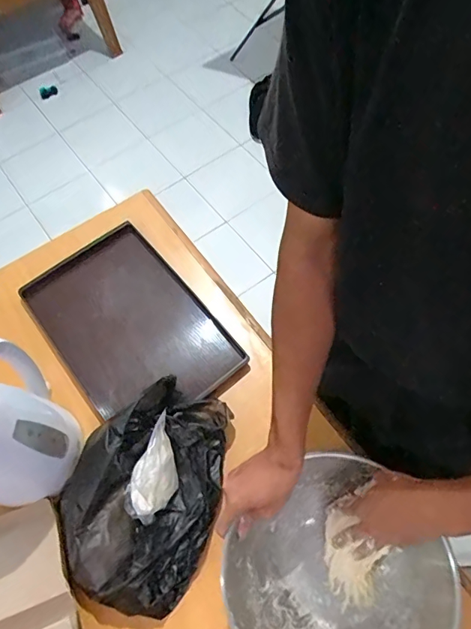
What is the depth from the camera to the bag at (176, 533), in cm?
61.8
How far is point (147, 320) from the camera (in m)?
0.749
